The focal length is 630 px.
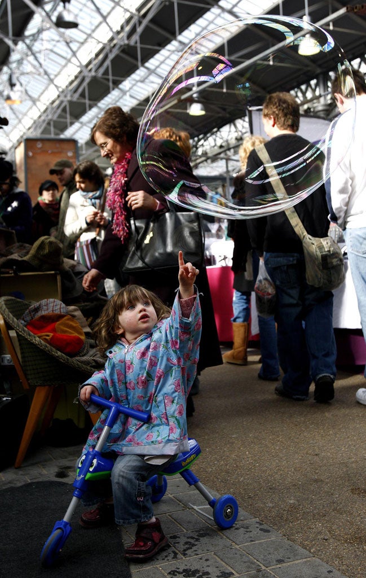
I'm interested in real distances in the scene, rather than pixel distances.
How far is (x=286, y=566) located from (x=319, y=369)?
7.49 ft

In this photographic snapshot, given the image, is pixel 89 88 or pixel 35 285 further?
pixel 89 88

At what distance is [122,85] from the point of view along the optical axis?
21078 millimetres

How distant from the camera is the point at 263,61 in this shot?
9.12ft

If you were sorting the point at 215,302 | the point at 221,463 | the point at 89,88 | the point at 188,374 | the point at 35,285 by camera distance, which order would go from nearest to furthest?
1. the point at 188,374
2. the point at 221,463
3. the point at 35,285
4. the point at 215,302
5. the point at 89,88

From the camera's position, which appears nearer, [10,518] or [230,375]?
[10,518]

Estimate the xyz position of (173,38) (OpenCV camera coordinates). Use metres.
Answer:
(-0.22, -6.24, 15.82)

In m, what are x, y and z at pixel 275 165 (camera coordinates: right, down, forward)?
(0.44, -0.59, 3.04)

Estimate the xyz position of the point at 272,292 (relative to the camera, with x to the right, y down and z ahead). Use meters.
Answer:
(0.61, 0.03, 4.35)

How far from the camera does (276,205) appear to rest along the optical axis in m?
2.83

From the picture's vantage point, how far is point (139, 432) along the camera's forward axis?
2.34 meters

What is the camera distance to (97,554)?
7.52ft

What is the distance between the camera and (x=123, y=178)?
12.2 ft

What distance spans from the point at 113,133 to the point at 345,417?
223 centimetres

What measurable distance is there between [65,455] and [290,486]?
134cm

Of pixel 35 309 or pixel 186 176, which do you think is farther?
pixel 35 309

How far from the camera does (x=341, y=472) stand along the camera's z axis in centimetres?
300

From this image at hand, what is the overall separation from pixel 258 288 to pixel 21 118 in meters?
29.8

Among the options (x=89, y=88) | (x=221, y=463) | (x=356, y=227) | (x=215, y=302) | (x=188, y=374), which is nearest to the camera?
(x=188, y=374)

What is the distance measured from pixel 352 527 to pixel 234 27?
6.75ft

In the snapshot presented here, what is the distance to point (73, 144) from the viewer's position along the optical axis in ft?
31.3

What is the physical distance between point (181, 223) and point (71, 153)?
6.43 meters

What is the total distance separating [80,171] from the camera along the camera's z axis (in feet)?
17.8
